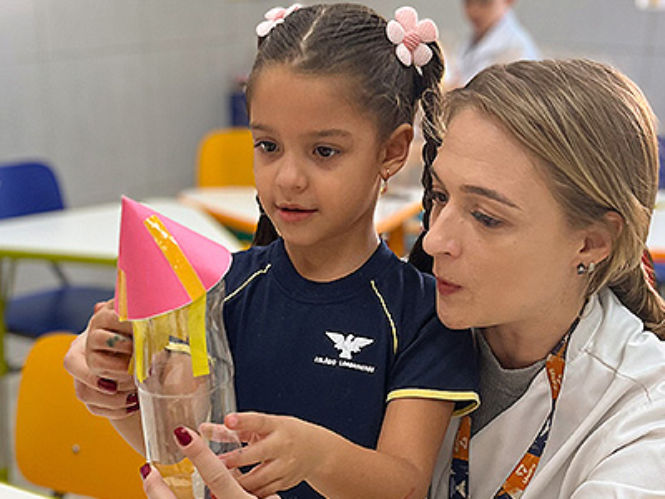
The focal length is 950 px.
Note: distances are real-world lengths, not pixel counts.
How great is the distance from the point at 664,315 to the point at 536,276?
0.21 metres

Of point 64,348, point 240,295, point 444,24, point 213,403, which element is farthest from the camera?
point 444,24

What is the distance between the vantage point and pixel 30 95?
391 cm

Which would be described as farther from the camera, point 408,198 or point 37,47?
point 37,47

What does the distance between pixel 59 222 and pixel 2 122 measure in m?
1.06

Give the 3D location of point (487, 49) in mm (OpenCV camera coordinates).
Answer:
(604, -779, 3669)

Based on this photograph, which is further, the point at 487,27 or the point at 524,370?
the point at 487,27

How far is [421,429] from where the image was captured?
986 millimetres

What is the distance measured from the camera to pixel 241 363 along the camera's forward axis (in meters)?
1.10

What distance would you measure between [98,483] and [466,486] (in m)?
0.73

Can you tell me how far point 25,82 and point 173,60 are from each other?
94cm

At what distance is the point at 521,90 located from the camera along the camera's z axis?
948 millimetres

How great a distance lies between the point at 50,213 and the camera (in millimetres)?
3170

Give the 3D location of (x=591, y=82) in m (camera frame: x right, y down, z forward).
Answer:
(0.26, -0.17, 0.95)

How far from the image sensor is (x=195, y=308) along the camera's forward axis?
33.7 inches

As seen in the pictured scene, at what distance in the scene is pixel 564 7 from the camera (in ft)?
14.0

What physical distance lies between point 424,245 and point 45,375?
2.92 ft

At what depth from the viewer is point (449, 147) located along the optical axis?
975 millimetres

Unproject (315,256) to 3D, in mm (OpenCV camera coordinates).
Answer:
(-20, 9, 1076)

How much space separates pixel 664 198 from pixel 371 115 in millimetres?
2437

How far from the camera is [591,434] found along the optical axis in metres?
1.01

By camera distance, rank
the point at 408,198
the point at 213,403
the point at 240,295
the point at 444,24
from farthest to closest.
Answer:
the point at 444,24 > the point at 408,198 > the point at 240,295 > the point at 213,403
